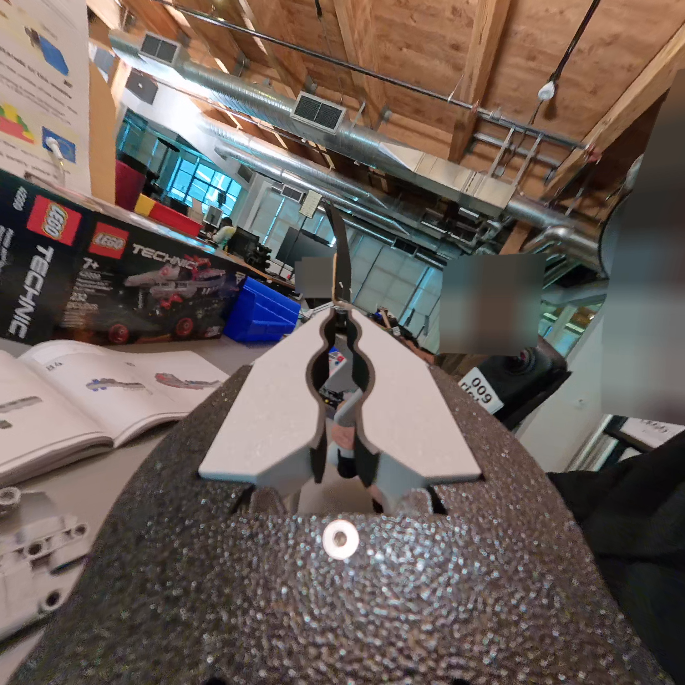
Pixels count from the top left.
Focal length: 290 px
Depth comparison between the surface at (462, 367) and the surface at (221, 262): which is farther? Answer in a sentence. The surface at (462, 367) is deeper.
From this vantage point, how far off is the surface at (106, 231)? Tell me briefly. Approximately 26.8 cm.
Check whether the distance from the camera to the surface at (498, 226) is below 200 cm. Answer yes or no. no
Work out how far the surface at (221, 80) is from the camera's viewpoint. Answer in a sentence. The surface at (221, 80) sits about 394.6 cm away.
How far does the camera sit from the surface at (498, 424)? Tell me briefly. Roughly 7.7 cm from the viewpoint.
